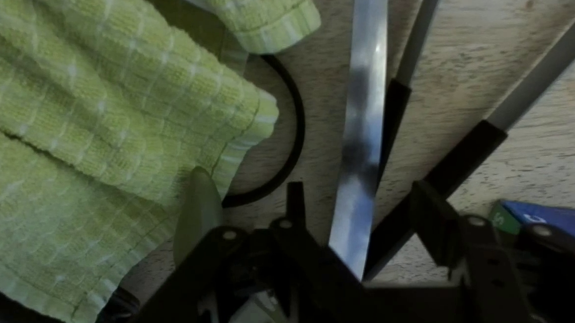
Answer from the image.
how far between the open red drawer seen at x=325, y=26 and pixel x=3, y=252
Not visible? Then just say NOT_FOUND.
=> NOT_FOUND
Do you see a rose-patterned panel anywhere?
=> No.
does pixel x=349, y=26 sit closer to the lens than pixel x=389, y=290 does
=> No.
